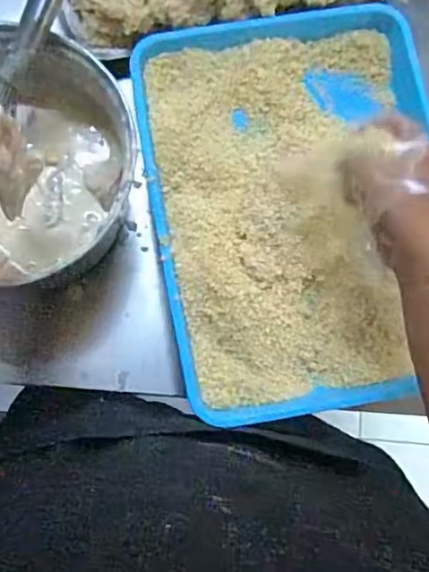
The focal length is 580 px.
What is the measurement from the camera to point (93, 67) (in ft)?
1.699

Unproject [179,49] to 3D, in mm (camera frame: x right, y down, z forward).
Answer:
(-38, -255, 627)

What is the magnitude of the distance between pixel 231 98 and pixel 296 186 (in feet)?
0.413

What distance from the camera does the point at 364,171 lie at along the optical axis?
479mm

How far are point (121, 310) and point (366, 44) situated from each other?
15.82 inches

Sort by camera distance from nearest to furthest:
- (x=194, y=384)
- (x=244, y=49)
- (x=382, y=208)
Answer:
(x=382, y=208)
(x=194, y=384)
(x=244, y=49)

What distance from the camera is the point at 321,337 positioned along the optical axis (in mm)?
599

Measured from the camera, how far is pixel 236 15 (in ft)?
2.033

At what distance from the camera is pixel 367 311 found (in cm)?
60.0

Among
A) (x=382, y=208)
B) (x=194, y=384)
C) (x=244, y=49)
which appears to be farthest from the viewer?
(x=244, y=49)

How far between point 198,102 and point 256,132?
71mm

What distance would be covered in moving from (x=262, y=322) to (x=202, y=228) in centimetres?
11.2

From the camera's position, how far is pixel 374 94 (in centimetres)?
65.9

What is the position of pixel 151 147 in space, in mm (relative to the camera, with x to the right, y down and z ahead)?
(-65, -142, 593)

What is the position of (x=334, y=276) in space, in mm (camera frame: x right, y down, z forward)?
(123, -10, 607)

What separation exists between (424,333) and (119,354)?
12.00 inches

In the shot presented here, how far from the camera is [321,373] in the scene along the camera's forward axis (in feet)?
1.965

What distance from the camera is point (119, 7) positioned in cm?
58.0

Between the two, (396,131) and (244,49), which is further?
(244,49)

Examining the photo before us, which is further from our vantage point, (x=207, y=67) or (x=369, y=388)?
(x=207, y=67)

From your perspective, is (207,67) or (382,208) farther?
(207,67)

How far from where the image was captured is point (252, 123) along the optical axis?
2.080ft

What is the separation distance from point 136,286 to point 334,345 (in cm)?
21.4
